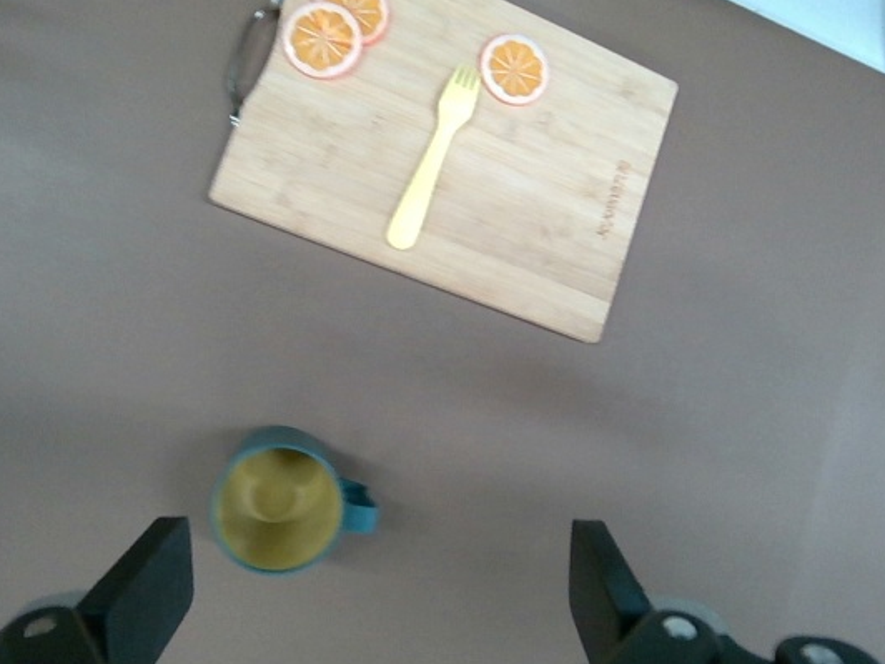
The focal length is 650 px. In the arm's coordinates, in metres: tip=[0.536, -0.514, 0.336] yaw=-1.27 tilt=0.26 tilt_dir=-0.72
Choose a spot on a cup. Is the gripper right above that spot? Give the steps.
Cup: pixel (280, 510)
Where the gripper would land: (311, 416)
Error right in the picture ≈ -0.025 m
Error up in the picture ≈ -0.066 m
Picture right, in the arm's axes = (cos(yaw), sin(yaw)) = (cos(-1.27), sin(-1.27)) = (0.296, -0.955)
Picture up, in the arm's axes = (-sin(yaw), cos(yaw)) = (0.955, 0.296)
Move = error right * picture right + error up * picture up = -0.025 * (0.296, -0.955) + (-0.066) * (0.955, 0.296) = (-0.070, 0.004) m
Goal = tip + move = (0.536, -0.514) + (-0.070, 0.004) = (0.466, -0.510) m
Distance to move = sqrt((-0.070)^2 + 0.004^2) = 0.070 m
Lined up (within 0.02 m)? 0.070 >= 0.02, so no
